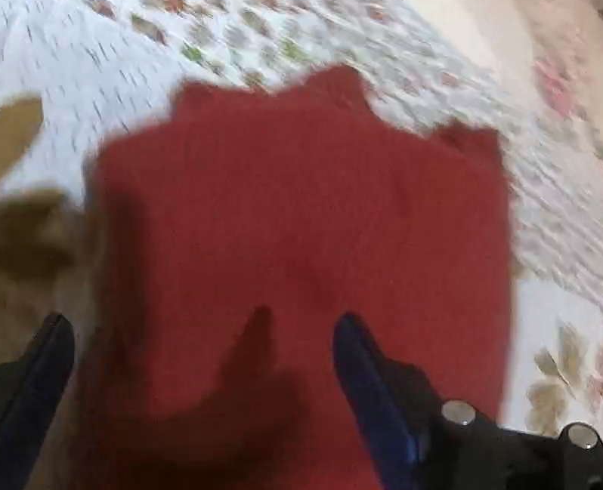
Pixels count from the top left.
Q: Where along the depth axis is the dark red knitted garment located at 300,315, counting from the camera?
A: That's 7.3in.
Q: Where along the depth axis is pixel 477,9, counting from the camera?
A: That's 16.0in.
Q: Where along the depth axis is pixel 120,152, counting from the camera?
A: That's 5.8in.
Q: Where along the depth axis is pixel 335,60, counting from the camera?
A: That's 9.3in.
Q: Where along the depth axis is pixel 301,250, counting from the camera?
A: That's 7.4in.
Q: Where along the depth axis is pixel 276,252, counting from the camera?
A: That's 7.1in.
